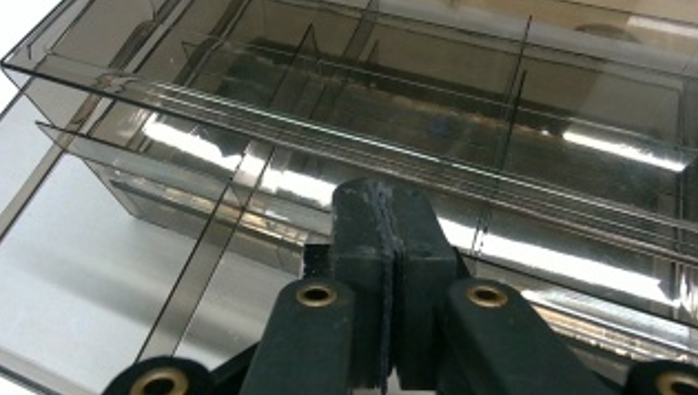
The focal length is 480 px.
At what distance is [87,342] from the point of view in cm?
20.4

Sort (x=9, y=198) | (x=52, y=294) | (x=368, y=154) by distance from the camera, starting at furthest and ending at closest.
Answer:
(x=52, y=294)
(x=9, y=198)
(x=368, y=154)

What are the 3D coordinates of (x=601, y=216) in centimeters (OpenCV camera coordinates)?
(5.7, 0.4, 11.1)

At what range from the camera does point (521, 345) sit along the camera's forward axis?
63mm

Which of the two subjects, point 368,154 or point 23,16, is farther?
point 23,16

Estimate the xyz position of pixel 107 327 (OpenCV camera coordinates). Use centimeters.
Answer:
(-10.6, 5.7, 20.8)

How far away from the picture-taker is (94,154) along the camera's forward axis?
0.525ft

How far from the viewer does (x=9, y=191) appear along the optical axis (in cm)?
15.1

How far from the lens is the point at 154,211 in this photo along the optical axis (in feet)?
0.710

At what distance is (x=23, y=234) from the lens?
0.231 metres

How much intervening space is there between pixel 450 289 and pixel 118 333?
181 millimetres

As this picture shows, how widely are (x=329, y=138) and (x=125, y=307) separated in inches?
5.65

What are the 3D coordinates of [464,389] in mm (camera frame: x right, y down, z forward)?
(17, 28, 71)

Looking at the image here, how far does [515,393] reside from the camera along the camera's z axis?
5.5 centimetres

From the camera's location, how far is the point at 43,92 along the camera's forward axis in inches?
5.89

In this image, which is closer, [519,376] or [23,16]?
[519,376]

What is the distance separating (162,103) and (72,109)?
50mm

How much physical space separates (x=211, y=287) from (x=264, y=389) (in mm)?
171

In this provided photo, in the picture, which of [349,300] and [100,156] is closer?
[349,300]

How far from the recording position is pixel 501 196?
11.6 cm

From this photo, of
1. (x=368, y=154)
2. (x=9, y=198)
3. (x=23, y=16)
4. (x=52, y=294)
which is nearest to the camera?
(x=368, y=154)

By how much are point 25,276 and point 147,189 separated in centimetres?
8.3

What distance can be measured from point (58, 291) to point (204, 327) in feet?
0.238
